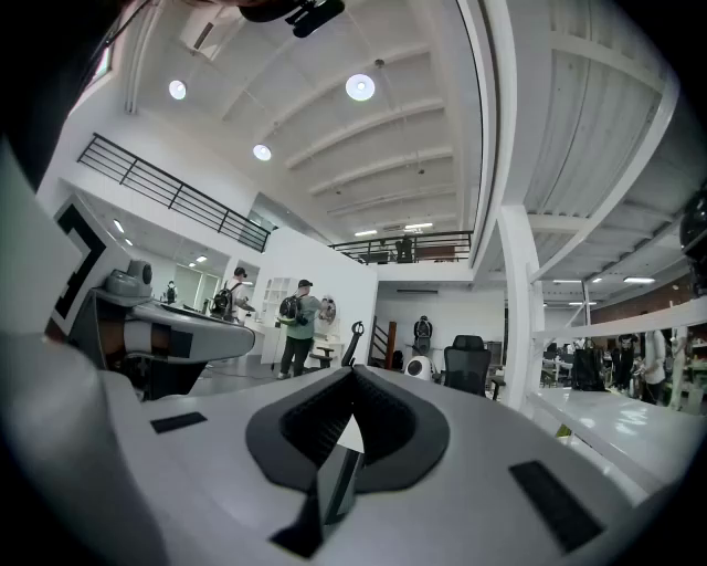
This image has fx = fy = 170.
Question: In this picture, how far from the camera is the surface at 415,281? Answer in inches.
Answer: 149.1 inches

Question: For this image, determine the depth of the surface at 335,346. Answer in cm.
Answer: 251.8 centimeters

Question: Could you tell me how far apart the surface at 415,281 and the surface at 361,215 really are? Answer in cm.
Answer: 452.1 centimeters

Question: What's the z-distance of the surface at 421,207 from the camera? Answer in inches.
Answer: 233.2 inches

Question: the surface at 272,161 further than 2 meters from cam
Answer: Yes

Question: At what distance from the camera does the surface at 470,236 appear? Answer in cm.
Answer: 354.3 centimeters

